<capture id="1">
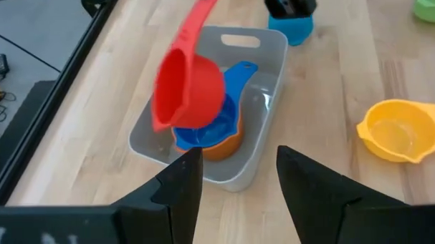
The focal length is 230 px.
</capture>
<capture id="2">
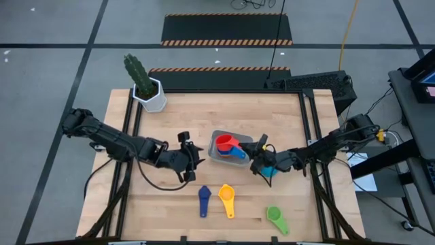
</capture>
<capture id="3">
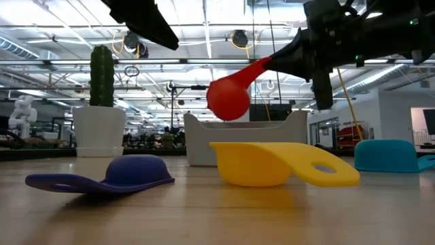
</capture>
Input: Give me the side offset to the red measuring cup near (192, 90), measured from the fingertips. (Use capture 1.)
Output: Left by 3.2 centimeters
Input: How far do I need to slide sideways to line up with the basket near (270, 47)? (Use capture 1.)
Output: Right by 5.4 centimeters
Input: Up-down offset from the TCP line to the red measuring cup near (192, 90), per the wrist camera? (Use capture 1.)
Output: Up by 1.2 centimeters
